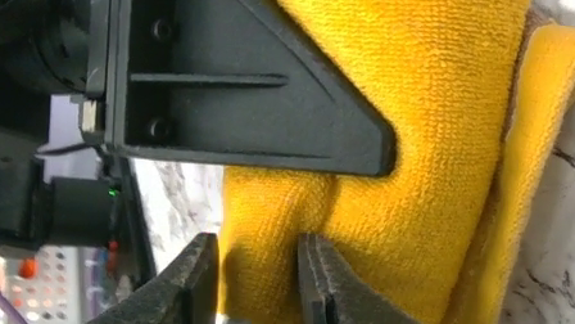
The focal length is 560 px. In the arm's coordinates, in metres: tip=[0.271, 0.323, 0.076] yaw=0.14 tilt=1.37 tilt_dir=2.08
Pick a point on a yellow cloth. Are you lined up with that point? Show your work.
Yellow cloth: at (412, 21)
Where the gripper would land if it went straight down: (261, 242)
Offset right in the image ≈ 0.045 m
Offset up in the image ≈ 0.049 m
Image right, in the arm's axes = (cos(yaw), sin(yaw)) = (cos(0.14), sin(0.14)) = (0.990, 0.140)
Image up, in the arm's axes = (-sin(yaw), cos(yaw)) = (-0.140, 0.990)
Move = offset right · image right + offset up · image up = 0.045 · (0.990, 0.140) + 0.049 · (-0.140, 0.990) = (0.038, 0.055) m
Goal = tip + move = (0.271, 0.323) + (0.038, 0.055) = (0.309, 0.378) m
Distance to move = √(0.038² + 0.055²) = 0.067 m
Lined up (within 0.02 m)? 0.067 ≥ 0.02, so no
